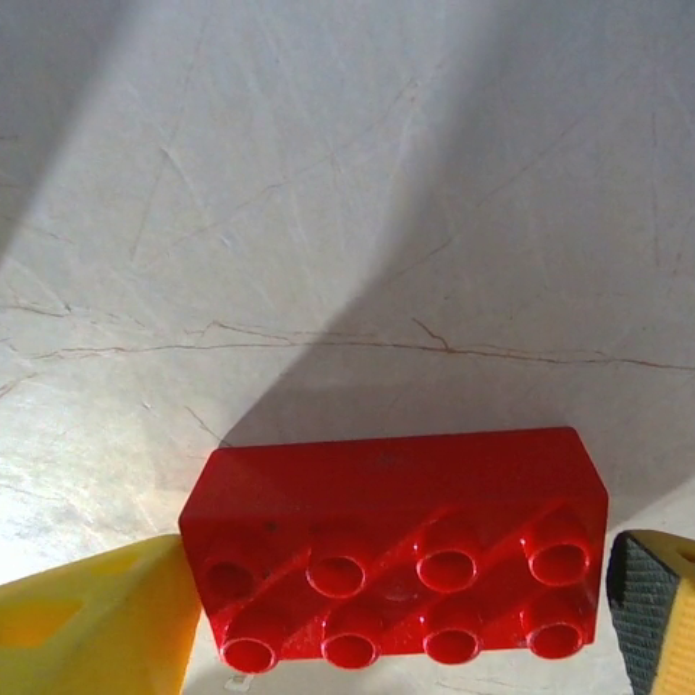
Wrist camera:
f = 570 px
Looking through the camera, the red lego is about 8 centimetres away.
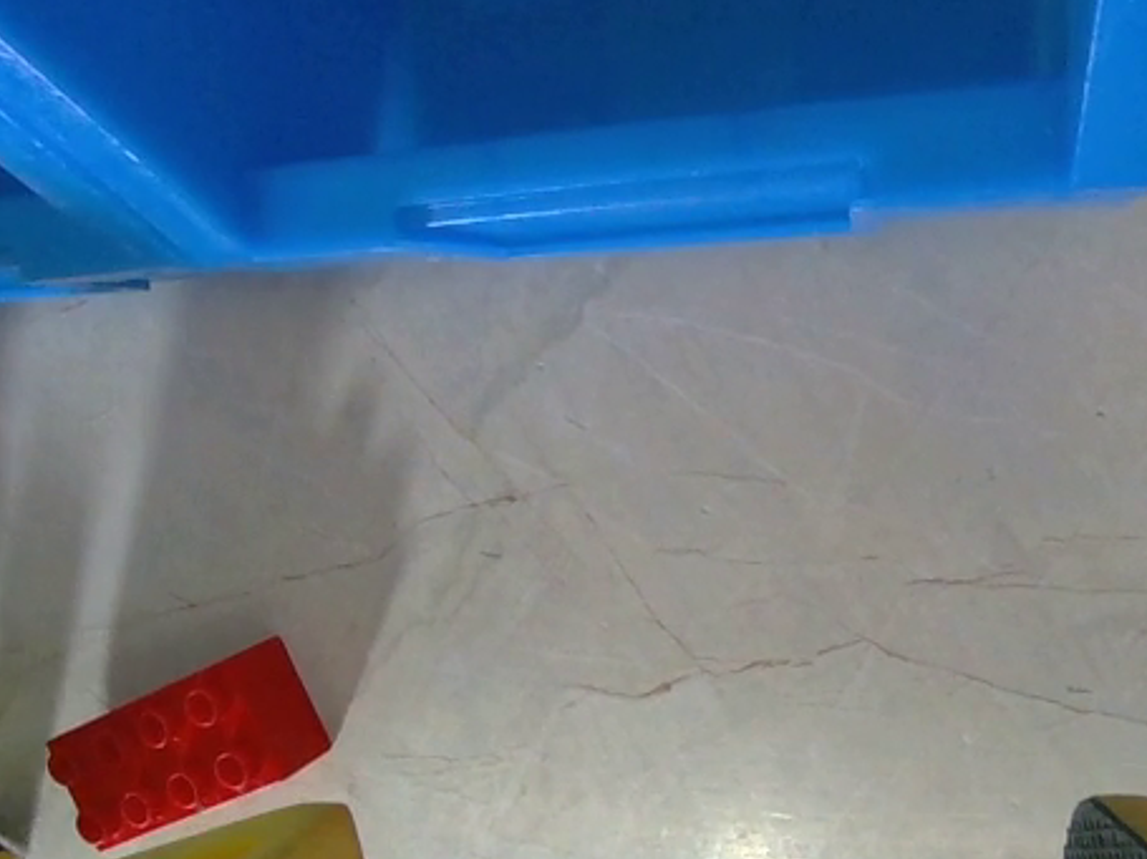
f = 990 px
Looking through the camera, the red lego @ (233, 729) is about 23 centimetres away.
